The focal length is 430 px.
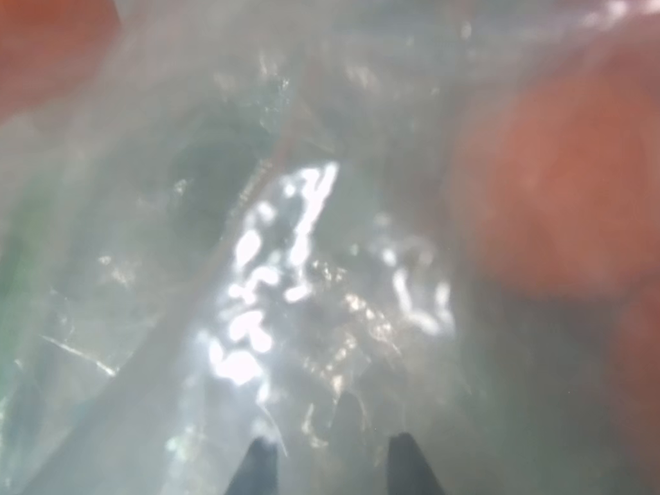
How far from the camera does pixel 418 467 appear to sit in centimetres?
8.5

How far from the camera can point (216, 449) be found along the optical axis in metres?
0.131

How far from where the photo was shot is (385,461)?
127 millimetres

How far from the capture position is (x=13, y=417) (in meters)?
0.147

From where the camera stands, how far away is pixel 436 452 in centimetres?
12.4

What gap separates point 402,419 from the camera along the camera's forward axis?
0.428 ft

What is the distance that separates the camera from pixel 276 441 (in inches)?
5.13

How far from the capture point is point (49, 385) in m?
0.151
